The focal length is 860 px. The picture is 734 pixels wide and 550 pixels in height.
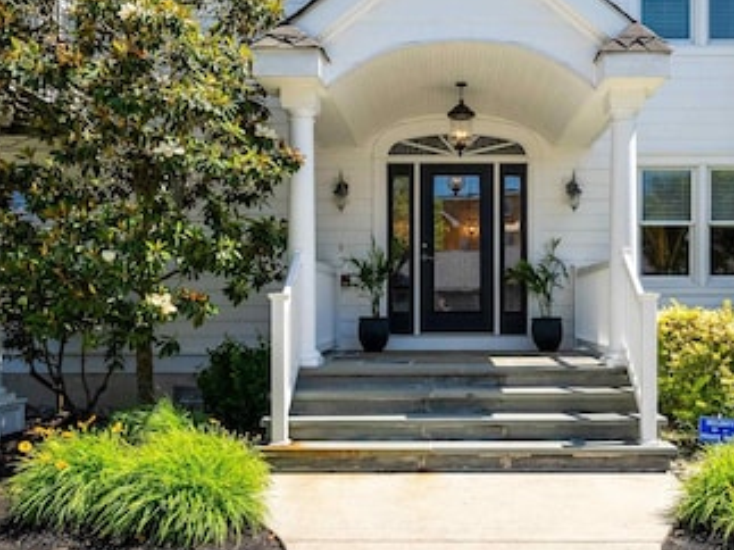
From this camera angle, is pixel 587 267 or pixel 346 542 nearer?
pixel 346 542

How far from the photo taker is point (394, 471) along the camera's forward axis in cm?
761

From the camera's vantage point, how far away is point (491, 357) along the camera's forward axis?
30.8ft

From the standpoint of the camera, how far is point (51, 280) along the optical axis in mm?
7577

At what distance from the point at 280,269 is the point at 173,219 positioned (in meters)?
1.62

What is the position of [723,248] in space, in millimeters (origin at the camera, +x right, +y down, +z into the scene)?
(4585, -331, 10732)

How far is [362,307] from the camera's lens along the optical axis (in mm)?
11004

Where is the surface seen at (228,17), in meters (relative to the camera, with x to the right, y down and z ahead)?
(-1.37, -2.58, 8.66)

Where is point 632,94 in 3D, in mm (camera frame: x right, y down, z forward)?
(2513, -1705, 7892)

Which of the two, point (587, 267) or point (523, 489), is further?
point (587, 267)

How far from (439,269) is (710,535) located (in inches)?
234

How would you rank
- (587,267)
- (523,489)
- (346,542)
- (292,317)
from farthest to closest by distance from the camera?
(587,267) → (292,317) → (523,489) → (346,542)

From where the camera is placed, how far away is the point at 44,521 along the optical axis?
6120 millimetres

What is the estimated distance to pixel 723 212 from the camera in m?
10.7

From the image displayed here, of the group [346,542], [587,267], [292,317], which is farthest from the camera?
[587,267]

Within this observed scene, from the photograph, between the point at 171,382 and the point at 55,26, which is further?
the point at 171,382

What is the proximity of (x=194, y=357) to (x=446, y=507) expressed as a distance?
17.0ft

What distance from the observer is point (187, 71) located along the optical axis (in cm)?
772

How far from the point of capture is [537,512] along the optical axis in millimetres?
6361

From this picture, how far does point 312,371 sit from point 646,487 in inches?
134

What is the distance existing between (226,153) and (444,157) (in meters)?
3.84

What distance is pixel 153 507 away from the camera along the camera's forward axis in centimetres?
578

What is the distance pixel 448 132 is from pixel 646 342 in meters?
4.24
